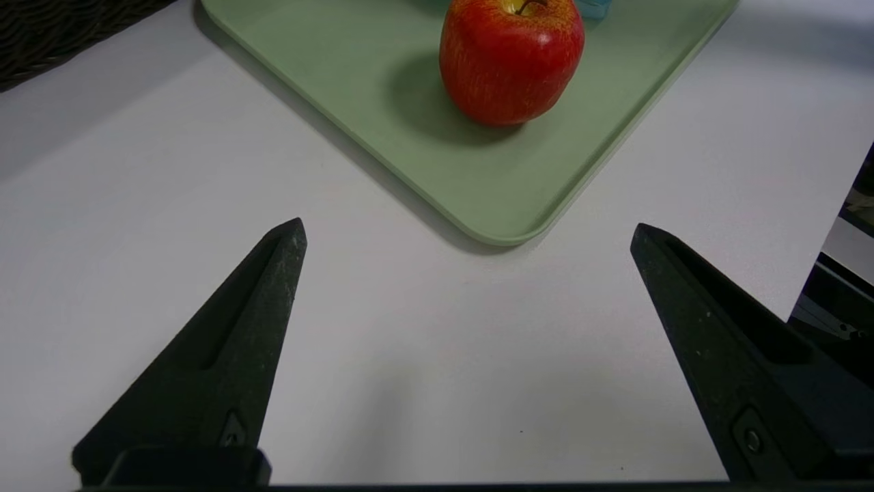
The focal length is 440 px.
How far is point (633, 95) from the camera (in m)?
0.305
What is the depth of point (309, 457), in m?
0.193
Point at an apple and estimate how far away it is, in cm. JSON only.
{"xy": [511, 39], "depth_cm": 21.4}
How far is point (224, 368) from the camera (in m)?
0.073
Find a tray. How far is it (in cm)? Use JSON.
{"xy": [347, 48], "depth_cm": 28.3}
